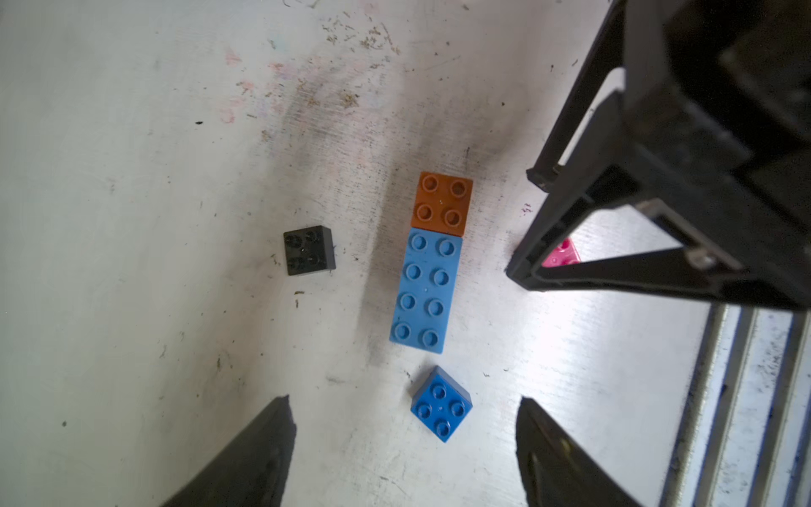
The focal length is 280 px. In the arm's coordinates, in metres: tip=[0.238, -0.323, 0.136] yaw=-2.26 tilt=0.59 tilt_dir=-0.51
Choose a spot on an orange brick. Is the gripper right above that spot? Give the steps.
Orange brick: at (443, 192)
Going straight down, the gripper lands at: (422, 342)
Gap right in the picture ≈ 0.016 m
Gap up in the picture ≈ 0.091 m
Picture right, in the arm's axes = (cos(yaw), sin(yaw)) = (cos(-2.26), sin(-2.26)) = (-0.636, -0.772)
Picture up, in the arm's axes = (-sin(yaw), cos(yaw)) = (0.772, -0.636)
Move = gap right * picture right + gap up * picture up = 0.016 * (-0.636, -0.772) + 0.091 * (0.772, -0.636) = (0.060, -0.070) m
New position = tip + move = (0.238, -0.323) + (0.060, -0.070) = (0.298, -0.393) m
Length of the move = sqrt(0.060^2 + (-0.070)^2) = 0.092 m
Lined up (within 0.02 m)? 0.092 >= 0.02, so no
